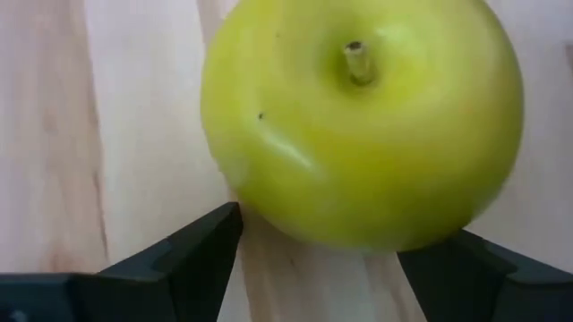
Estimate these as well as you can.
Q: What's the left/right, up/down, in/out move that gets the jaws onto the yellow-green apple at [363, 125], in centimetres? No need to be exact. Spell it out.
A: one centimetre right; four centimetres up; four centimetres back
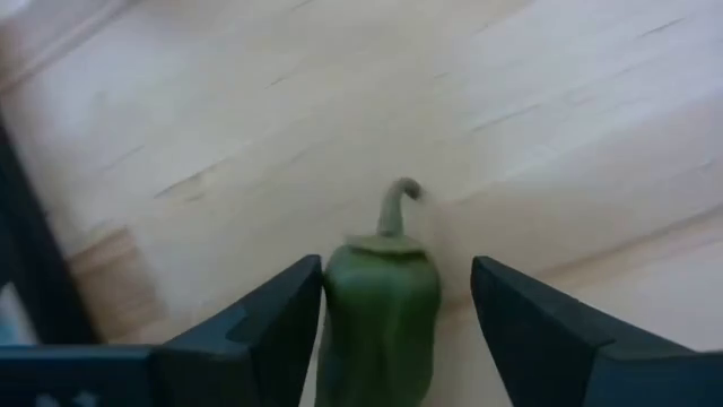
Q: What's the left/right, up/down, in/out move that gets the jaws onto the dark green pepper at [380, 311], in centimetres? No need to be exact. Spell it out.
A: one centimetre left; one centimetre down; one centimetre back
